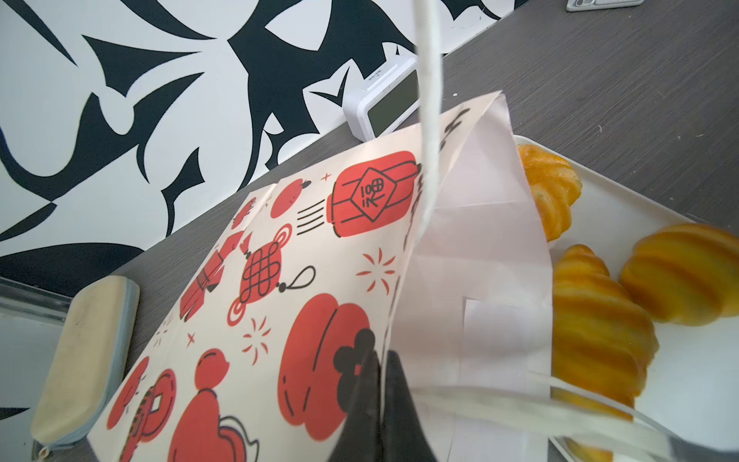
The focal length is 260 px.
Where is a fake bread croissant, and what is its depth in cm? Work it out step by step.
Position in the image: (681, 270)
Edge pixels: (679, 225), (679, 323)
Size in pixels = 323 − 225 = 98 px
Physical size ≈ 7.2 cm
Depth = focal length × physical size ÷ size in pixels = 260 × 7.2 ÷ 98 = 19.1 cm
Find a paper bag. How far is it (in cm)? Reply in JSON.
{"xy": [239, 382], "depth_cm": 13.7}
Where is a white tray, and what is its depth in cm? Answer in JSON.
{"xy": [619, 214], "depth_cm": 26.7}
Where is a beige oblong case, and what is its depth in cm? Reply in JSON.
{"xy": [86, 374], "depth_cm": 29.3}
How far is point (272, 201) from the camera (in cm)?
23.1
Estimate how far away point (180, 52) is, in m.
0.350
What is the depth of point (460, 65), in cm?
48.9
